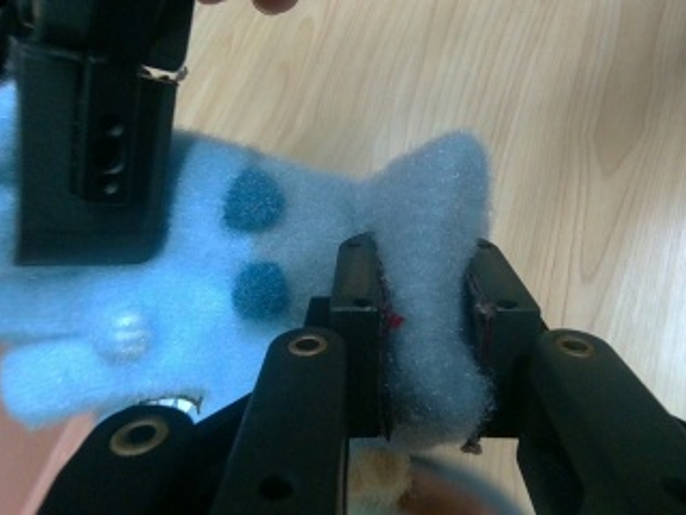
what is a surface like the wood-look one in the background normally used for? putting things on
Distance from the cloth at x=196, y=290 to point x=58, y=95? 48 mm
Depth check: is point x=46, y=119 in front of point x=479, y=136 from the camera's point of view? yes
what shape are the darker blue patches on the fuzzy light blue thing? roundish dots
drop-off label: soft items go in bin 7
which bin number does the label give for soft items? bin 7
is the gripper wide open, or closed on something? it's closed on part of the fuzzy blue item.
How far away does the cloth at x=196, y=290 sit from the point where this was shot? 107 mm
